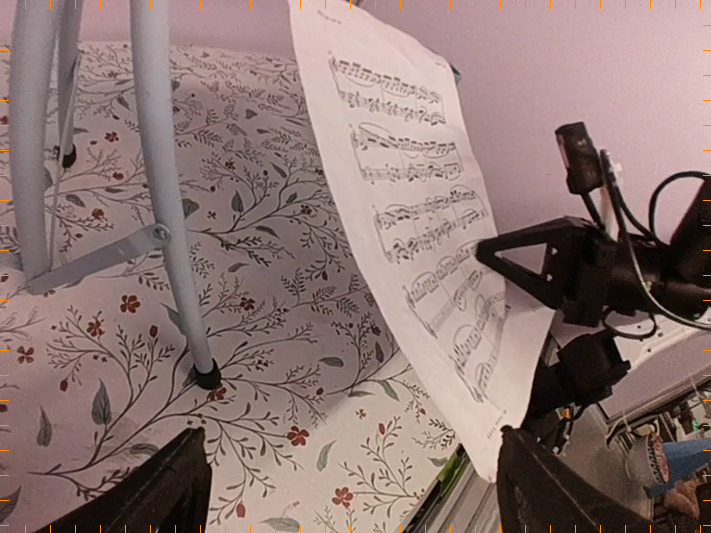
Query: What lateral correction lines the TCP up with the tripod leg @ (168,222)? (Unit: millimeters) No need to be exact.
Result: left by 78 millimeters
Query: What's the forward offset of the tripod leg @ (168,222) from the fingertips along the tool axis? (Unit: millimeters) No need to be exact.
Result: ~77 millimeters
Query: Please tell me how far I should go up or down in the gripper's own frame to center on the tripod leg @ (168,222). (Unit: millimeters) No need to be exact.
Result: up by 39 millimeters
